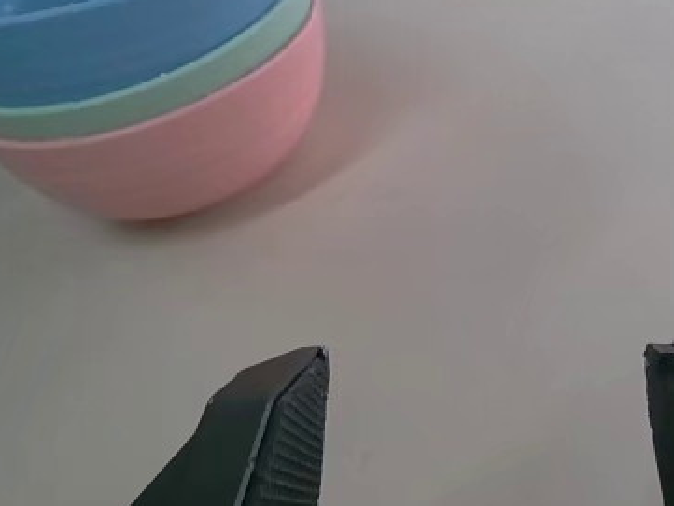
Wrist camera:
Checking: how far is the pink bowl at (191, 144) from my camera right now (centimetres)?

24.6 cm or so.

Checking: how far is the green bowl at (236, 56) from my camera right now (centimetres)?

23.8 cm or so.

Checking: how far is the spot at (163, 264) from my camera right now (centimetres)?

27.4 cm or so.

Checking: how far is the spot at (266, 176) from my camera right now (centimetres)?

29.6 cm or so.

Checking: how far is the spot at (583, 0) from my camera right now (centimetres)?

34.8 cm or so.

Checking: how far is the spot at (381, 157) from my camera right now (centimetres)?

28.8 cm or so.

